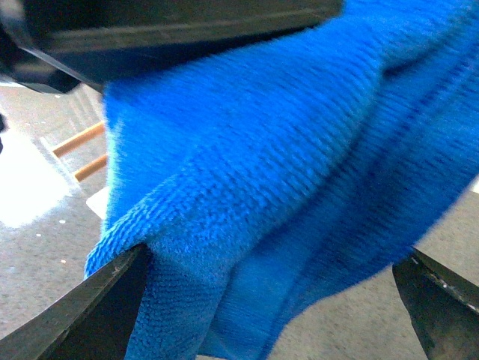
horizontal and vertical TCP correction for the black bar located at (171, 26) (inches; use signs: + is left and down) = (+1, -3)
